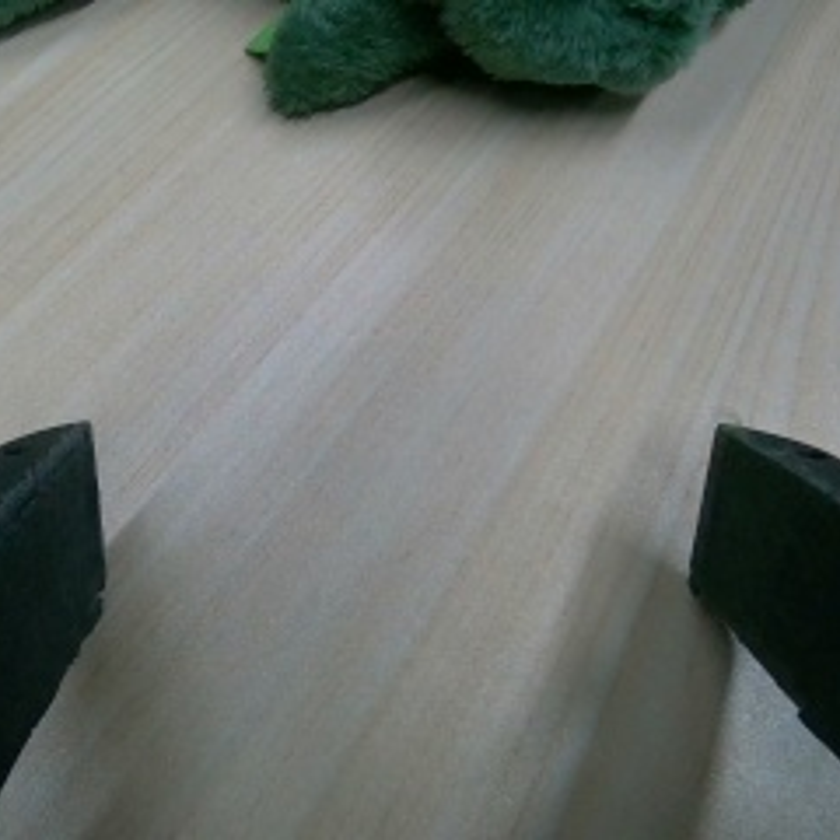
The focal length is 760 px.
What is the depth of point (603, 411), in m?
0.116
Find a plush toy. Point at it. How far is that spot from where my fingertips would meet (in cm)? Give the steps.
Where the fingertips would meet: at (397, 470), depth ≈ 11.4 cm
Plush toy: at (341, 47), depth ≈ 14.0 cm
Ahead = object depth − fingertip depth = 14.0 − 11.4 = 2.6 cm
Right of the fingertips ≈ -0.8 cm
Down from the fingertips ≈ -7.6 cm
Straight-line distance = √(ahead² + right² + down²) = √(2.6² + (-0.8)² + (-7.6)²) = 8.1 cm
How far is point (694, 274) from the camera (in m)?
0.128
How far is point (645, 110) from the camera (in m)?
0.147
